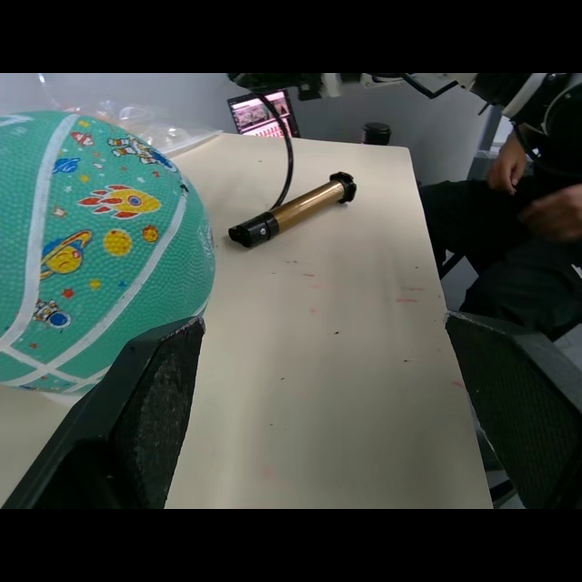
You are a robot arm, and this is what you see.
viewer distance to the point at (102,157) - 17.0 cm
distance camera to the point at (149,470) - 6.5 cm
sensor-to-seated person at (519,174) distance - 70.3 cm
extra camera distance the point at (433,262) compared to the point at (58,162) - 24.0 cm
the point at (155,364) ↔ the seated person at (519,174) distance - 83.6 cm
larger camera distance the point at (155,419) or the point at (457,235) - the point at (457,235)
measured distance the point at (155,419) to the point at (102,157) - 15.0 cm
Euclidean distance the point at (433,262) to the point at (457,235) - 58.1 cm
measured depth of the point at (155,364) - 6.9 cm
